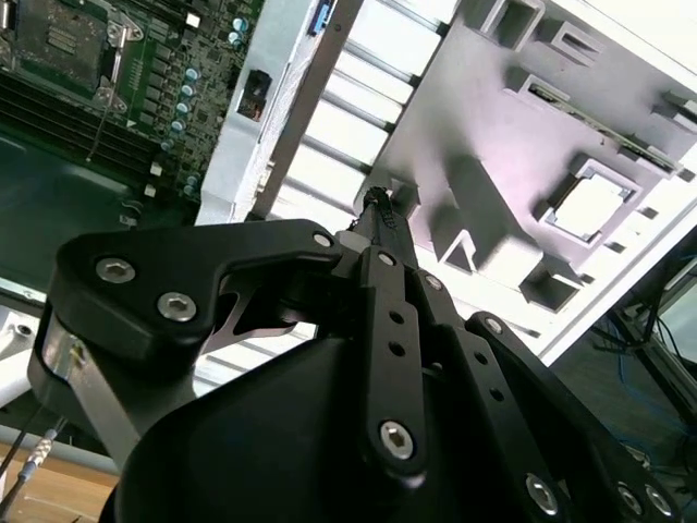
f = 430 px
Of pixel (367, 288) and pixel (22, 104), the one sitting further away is pixel (22, 104).
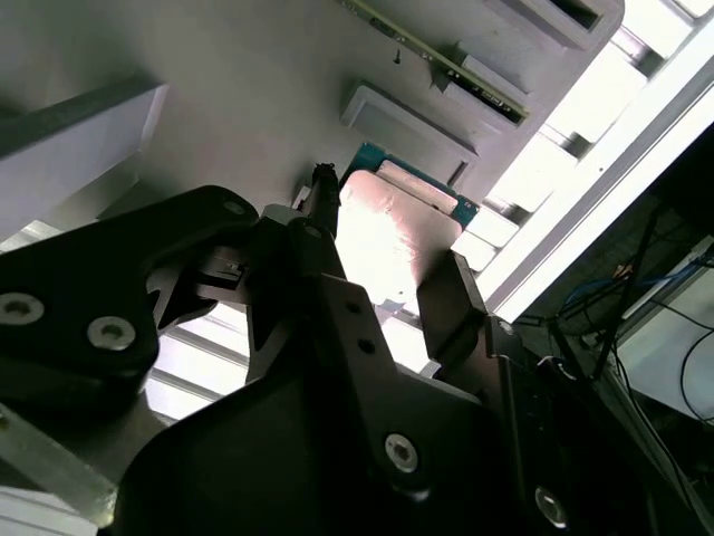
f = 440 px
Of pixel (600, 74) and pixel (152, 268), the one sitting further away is pixel (600, 74).
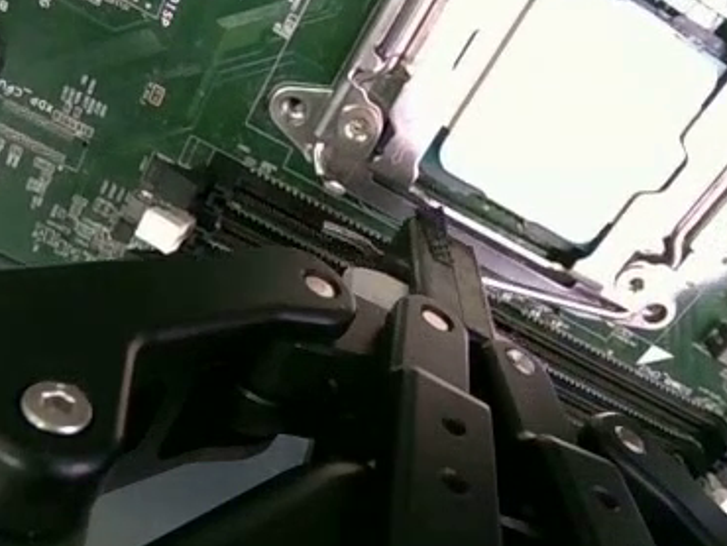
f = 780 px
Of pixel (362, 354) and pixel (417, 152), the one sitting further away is pixel (417, 152).
